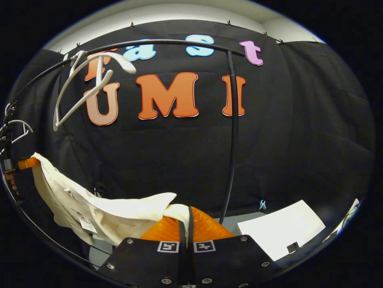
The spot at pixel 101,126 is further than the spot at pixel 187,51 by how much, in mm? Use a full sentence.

Behind the spot at pixel 187,51, at a greater camera distance, sits the spot at pixel 101,126, by 142 millimeters.

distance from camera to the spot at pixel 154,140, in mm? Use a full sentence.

In camera coordinates, the spot at pixel 154,140 has a depth of 883 millimeters.

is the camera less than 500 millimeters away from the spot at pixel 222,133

No.

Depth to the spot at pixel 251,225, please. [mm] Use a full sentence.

The spot at pixel 251,225 is at a depth of 479 millimeters.

